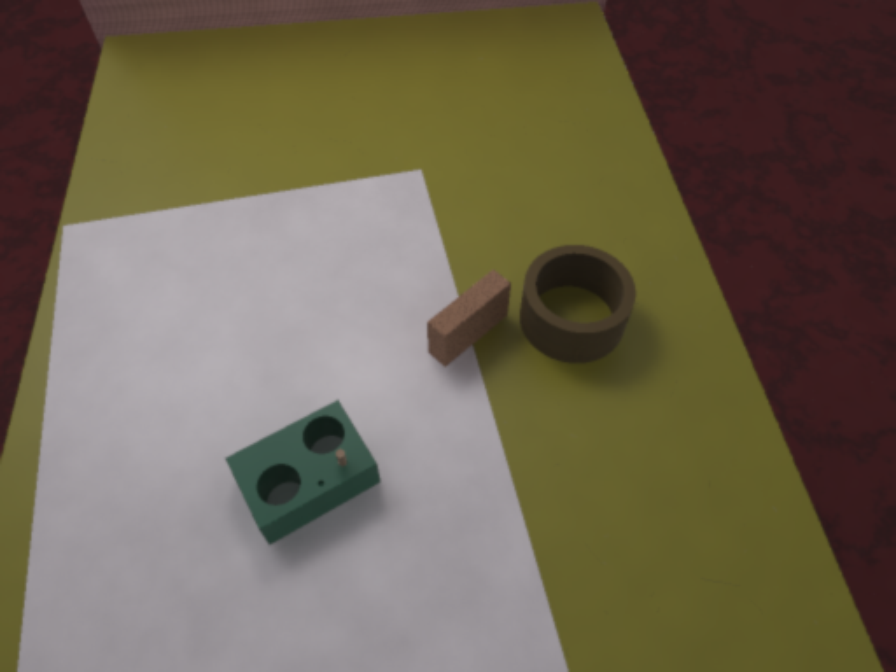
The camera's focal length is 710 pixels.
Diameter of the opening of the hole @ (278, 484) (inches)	1.3
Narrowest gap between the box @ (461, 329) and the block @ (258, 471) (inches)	3.8
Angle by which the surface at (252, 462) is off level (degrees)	0
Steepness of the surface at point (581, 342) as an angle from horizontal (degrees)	90
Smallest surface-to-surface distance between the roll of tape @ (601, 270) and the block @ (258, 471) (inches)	7.0
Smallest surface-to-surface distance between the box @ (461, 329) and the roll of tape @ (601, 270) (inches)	0.4
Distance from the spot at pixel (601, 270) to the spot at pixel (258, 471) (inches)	13.4
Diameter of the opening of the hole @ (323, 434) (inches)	1.3
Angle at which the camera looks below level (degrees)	56
